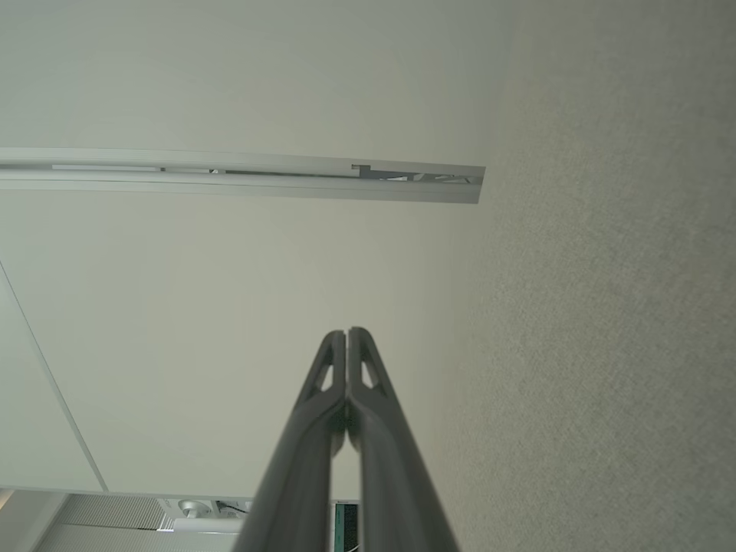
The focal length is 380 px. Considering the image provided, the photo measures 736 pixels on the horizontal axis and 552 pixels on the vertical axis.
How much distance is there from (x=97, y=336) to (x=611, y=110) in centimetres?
88.3

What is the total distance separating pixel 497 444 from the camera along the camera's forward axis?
0.310 metres

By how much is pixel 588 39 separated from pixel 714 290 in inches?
6.50

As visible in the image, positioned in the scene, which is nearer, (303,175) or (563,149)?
(563,149)

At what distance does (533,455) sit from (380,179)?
43.4 cm

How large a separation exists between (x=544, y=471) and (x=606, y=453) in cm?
6.5

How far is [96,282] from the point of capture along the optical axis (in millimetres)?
660

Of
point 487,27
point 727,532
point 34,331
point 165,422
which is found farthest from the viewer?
point 165,422

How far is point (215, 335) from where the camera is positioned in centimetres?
74.2

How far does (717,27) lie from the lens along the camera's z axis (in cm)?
13.7

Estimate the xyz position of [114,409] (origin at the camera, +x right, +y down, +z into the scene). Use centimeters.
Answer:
(-59.7, 31.4, 83.9)

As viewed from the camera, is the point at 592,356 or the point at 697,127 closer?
the point at 697,127

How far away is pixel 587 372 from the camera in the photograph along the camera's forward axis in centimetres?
20.5

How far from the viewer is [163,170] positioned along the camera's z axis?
569 mm

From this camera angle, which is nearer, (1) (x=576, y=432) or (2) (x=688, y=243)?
(2) (x=688, y=243)

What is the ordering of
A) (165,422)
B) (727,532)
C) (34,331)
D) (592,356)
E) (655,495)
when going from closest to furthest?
(727,532)
(655,495)
(592,356)
(34,331)
(165,422)

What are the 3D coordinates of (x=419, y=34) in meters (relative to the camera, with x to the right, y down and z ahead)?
(0.068, -0.327, 0.509)

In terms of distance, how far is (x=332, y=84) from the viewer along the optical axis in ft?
1.722

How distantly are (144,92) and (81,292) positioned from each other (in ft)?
1.320

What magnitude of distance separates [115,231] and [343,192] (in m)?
0.396

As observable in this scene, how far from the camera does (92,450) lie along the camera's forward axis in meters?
0.917

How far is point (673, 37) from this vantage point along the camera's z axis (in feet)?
0.515

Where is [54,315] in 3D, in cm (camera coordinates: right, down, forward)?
(-62.3, 7.9, 69.4)
